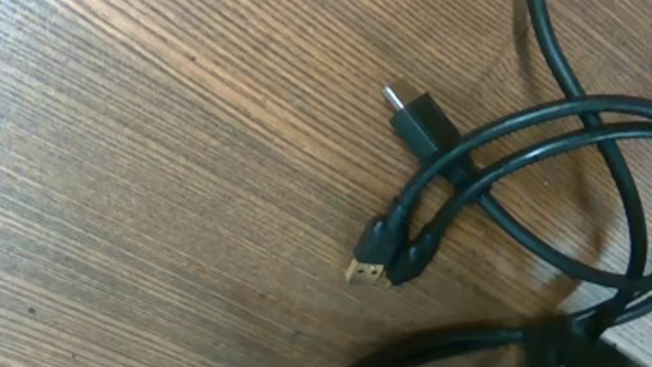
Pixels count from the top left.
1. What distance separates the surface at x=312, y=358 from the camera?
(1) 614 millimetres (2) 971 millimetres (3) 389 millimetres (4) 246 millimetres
4
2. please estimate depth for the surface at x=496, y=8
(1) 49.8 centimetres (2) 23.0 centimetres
2
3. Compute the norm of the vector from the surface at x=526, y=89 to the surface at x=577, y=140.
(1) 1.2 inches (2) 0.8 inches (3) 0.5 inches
1
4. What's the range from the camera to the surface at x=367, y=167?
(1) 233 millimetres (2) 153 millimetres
1
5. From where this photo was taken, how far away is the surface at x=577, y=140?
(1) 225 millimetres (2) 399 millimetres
1
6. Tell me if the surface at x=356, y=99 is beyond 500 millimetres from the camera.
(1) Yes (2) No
2
